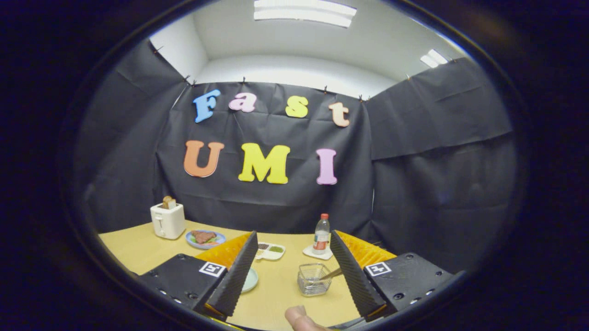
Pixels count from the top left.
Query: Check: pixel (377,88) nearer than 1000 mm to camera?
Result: no
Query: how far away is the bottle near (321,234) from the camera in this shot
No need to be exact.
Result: Around 552 mm.
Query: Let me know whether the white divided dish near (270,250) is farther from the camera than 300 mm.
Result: yes
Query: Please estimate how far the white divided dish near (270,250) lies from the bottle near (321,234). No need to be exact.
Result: I get 234 mm.
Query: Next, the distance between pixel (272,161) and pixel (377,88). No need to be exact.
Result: It's about 1598 mm.
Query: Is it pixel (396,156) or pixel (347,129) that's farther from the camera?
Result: Pixel (347,129), it's more distant.
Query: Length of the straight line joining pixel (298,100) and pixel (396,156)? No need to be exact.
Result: ~948 mm
